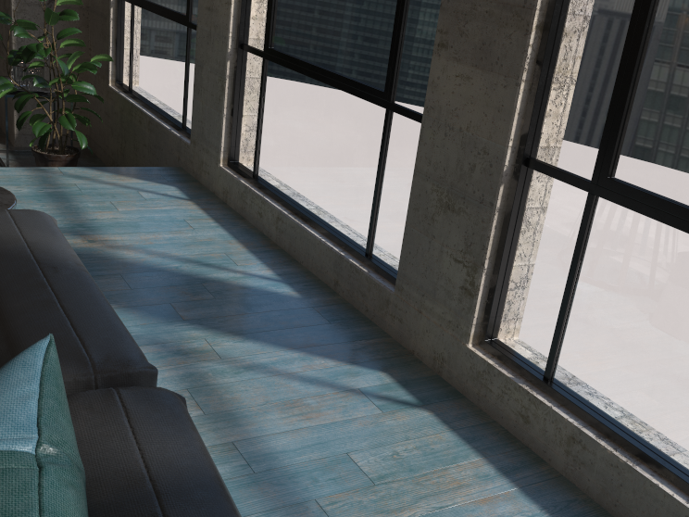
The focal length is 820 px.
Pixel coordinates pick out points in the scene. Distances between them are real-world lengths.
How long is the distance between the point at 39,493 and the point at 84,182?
153 inches

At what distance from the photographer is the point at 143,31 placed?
573cm

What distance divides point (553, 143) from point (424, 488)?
107cm

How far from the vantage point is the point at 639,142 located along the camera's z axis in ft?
7.05

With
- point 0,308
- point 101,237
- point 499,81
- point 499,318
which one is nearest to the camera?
point 0,308

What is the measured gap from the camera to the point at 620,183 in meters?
2.20

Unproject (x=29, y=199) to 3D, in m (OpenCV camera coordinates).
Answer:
(-1.54, -0.28, 4.10)

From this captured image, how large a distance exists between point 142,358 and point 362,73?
223 cm

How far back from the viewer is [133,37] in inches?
233

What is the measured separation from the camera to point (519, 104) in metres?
2.46

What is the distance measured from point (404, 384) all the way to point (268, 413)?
1.71 feet

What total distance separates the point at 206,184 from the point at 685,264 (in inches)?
124

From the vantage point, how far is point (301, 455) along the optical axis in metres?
2.30

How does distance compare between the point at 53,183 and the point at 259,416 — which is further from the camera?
the point at 53,183

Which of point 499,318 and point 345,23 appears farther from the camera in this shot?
point 345,23

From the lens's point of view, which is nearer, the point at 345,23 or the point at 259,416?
the point at 259,416

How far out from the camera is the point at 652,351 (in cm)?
215

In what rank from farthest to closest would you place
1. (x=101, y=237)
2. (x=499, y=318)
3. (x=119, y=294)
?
(x=101, y=237) → (x=119, y=294) → (x=499, y=318)

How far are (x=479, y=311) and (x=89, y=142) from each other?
509 centimetres

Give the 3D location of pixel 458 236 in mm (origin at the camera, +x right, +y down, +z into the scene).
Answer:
(381, -72, 2727)

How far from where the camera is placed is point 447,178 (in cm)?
276

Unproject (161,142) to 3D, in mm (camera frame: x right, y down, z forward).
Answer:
(-1163, -739, 5333)

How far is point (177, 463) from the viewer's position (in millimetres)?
1051
